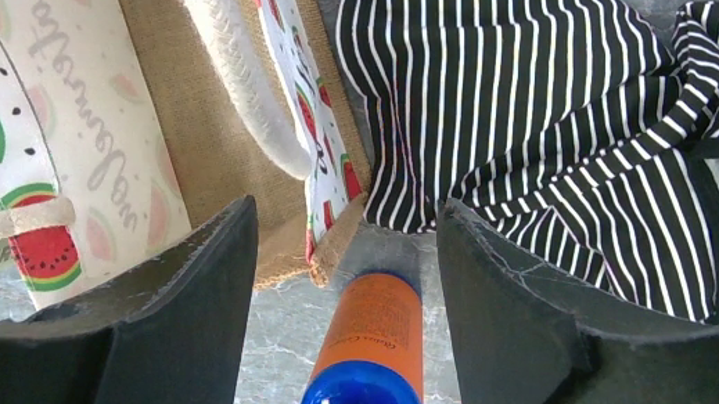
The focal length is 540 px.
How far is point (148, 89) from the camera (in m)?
0.365
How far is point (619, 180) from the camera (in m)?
0.282
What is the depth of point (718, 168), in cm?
25.8
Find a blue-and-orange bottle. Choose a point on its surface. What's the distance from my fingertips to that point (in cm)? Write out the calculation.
Where the fingertips would meet: at (345, 216), depth ≈ 14.9 cm
Blue-and-orange bottle: at (362, 399), depth ≈ 23.3 cm
Forward = object depth - fingertip depth = 23.3 - 14.9 = 8.4 cm
Right of the fingertips ≈ 0.6 cm
Down from the fingertips ≈ 8.9 cm
Distance = √(forward² + right² + down²) = √(8.4² + 0.6² + 8.9²) = 12.3 cm
